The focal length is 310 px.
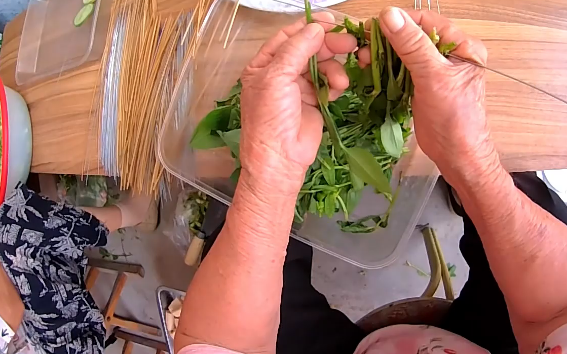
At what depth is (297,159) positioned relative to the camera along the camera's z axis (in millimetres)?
234

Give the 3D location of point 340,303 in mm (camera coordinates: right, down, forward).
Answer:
(143, 336, 762)

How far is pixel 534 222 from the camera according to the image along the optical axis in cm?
17.8

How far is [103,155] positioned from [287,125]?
1.569 ft

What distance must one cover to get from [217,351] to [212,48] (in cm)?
39.1

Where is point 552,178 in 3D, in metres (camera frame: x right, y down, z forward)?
(0.677, 0.021, 0.571)

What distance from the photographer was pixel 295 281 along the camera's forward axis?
0.378 metres

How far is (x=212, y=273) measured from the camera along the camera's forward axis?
0.252 meters

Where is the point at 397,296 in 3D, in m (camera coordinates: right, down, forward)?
(0.288, 0.315, 0.728)

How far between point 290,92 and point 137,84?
39.3cm

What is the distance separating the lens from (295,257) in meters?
0.394

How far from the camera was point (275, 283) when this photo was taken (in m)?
0.263

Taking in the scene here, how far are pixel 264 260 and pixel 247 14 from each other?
1.143 feet

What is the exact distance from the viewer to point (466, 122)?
16.8 cm

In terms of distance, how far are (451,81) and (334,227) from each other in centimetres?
28.4

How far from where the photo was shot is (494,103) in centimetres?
35.1

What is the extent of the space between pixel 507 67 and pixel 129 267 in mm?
1143

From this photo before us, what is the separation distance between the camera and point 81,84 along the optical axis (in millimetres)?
543
